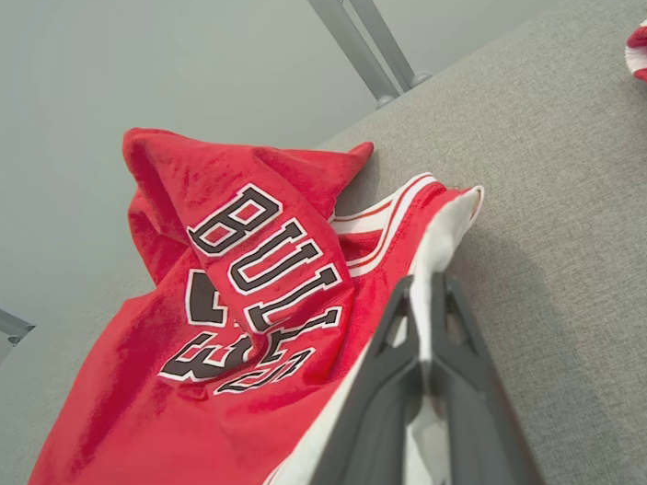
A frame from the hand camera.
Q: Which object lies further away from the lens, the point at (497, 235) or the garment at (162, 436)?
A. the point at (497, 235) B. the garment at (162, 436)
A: B
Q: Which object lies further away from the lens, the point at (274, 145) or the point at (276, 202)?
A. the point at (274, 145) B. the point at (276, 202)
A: A
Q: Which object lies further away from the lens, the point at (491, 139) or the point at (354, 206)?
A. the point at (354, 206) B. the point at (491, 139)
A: A
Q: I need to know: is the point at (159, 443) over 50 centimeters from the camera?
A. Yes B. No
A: B
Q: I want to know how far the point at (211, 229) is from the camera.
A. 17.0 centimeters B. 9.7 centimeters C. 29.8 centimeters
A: C
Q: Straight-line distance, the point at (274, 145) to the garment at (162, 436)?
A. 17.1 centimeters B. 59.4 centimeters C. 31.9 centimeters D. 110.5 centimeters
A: B
